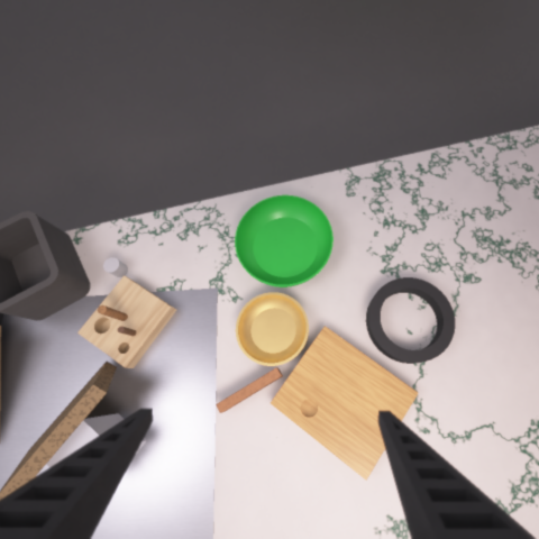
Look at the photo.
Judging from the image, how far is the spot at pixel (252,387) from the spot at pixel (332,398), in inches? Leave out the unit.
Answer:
3.7
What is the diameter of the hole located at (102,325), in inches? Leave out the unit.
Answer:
0.8
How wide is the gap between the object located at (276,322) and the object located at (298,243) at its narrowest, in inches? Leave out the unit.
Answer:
0.3
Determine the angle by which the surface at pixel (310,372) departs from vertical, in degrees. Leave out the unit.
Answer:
90
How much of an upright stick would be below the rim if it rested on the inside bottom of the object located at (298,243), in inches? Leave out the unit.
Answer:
1.1
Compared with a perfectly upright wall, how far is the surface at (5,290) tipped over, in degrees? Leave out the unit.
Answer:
0
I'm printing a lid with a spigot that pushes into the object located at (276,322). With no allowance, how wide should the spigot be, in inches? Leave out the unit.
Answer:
3.3
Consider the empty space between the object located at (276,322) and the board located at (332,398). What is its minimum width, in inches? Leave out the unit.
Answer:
0.2
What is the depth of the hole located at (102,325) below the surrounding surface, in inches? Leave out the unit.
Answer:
0.6
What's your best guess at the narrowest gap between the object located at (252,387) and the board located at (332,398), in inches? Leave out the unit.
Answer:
0.3
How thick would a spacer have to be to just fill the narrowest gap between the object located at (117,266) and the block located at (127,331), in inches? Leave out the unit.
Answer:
0.5
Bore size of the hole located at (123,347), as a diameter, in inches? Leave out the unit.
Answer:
0.5
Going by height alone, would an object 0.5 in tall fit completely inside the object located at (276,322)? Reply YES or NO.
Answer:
YES
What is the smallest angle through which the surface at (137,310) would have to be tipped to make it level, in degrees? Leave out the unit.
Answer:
0
